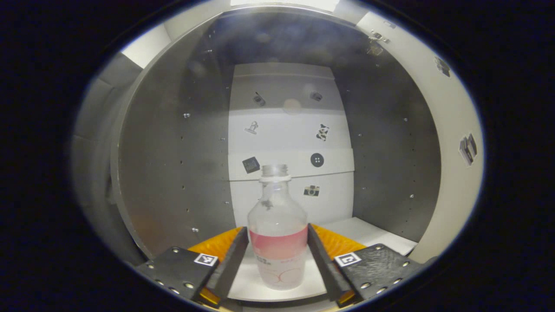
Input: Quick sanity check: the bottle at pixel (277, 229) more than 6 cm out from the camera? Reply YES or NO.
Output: YES
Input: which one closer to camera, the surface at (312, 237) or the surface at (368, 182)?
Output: The surface at (312, 237)
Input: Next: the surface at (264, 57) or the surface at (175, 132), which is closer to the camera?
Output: The surface at (175, 132)
